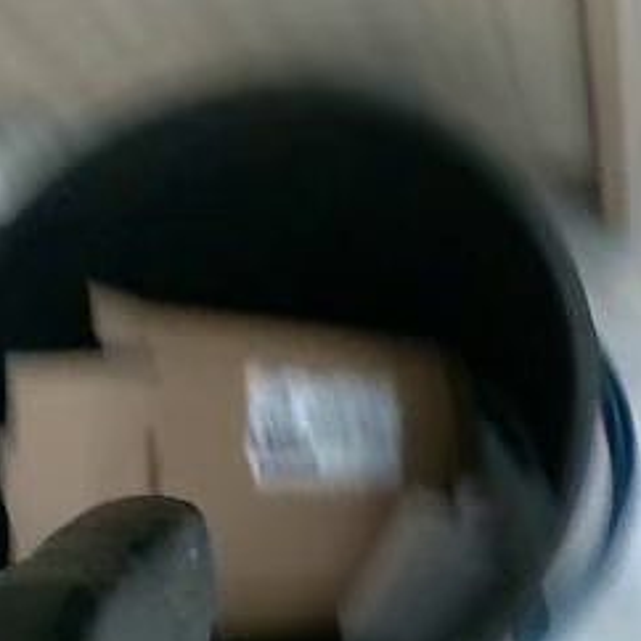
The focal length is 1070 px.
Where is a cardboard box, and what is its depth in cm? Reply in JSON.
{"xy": [292, 430], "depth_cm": 56.6}
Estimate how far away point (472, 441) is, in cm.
64.3
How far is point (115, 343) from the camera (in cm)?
51.4
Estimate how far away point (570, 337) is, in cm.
43.0
